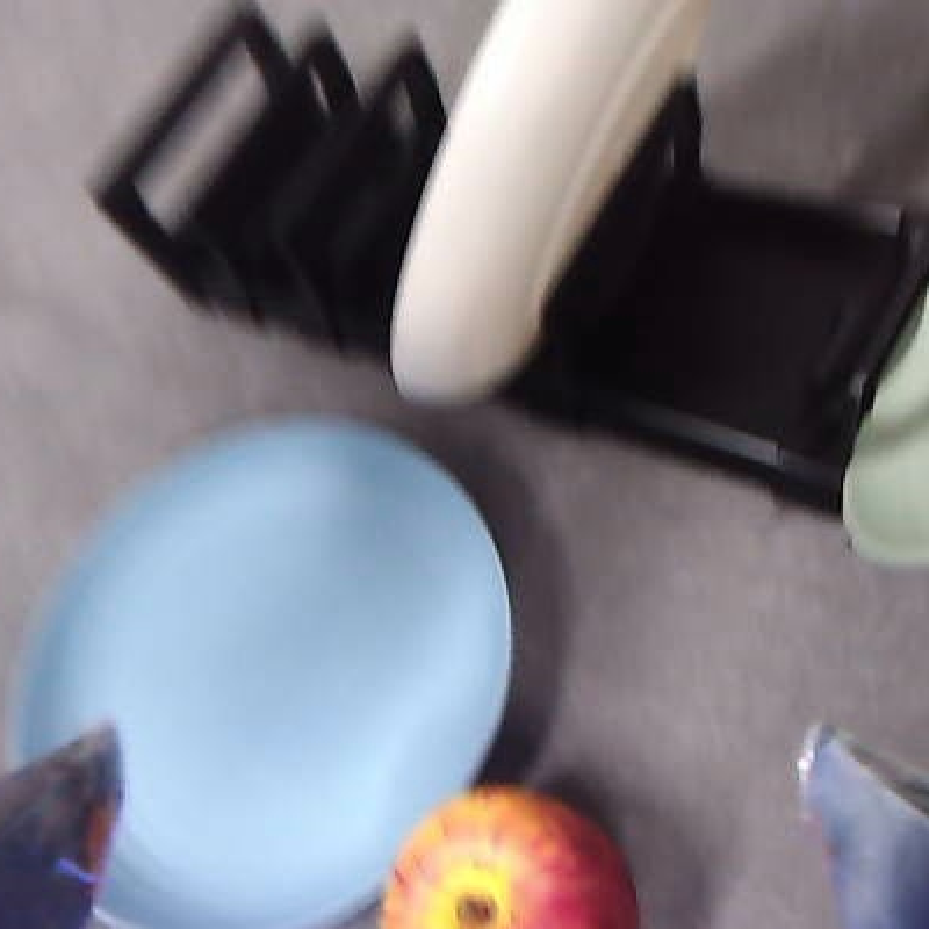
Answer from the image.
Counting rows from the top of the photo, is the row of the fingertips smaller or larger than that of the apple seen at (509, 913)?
smaller
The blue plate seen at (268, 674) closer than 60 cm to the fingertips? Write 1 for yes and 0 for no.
1
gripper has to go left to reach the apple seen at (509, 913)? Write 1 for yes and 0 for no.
0
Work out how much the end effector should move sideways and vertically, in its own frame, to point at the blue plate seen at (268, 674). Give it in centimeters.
7.7 cm left / 11.7 cm down
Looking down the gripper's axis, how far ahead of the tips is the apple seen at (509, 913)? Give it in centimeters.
~12.0 cm
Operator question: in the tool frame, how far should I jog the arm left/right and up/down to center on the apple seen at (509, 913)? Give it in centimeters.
1.2 cm right / 12.6 cm down
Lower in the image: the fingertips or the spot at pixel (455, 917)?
the spot at pixel (455, 917)
